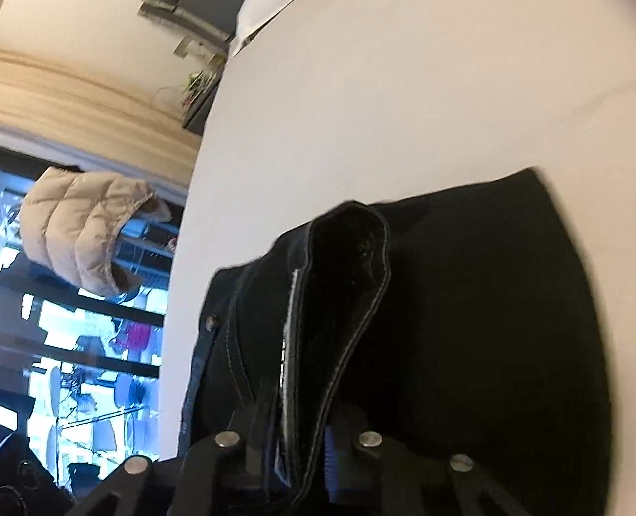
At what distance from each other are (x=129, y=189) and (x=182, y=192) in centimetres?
57.8

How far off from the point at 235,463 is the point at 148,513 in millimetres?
30

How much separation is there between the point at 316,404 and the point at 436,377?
2.29 inches

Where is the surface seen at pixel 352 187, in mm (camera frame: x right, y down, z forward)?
(28, -57, 240)

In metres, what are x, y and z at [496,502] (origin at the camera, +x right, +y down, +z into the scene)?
(0.047, 0.058, 0.047)

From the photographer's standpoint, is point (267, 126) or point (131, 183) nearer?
point (267, 126)

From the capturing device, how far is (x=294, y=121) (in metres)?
0.374

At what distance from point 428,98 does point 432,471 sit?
0.811 ft

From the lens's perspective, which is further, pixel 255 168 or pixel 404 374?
pixel 255 168

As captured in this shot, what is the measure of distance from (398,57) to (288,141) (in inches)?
6.73

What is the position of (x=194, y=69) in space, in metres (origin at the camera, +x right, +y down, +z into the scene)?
(-0.753, -1.264, 1.584)

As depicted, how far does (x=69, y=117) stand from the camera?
116.7 centimetres

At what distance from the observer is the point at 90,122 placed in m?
1.265

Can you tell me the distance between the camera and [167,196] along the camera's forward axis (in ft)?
5.178

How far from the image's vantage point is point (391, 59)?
0.271m

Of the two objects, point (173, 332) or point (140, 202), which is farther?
point (140, 202)

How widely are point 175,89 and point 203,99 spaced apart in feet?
1.403

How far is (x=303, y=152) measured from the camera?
12.71 inches

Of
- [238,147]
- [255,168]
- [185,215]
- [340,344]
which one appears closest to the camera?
[340,344]

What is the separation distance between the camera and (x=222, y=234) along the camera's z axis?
0.409m

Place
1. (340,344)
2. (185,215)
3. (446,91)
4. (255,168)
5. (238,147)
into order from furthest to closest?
(185,215) > (238,147) > (255,168) > (446,91) > (340,344)

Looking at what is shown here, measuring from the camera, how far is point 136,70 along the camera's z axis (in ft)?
4.806

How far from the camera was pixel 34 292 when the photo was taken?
103.7 centimetres
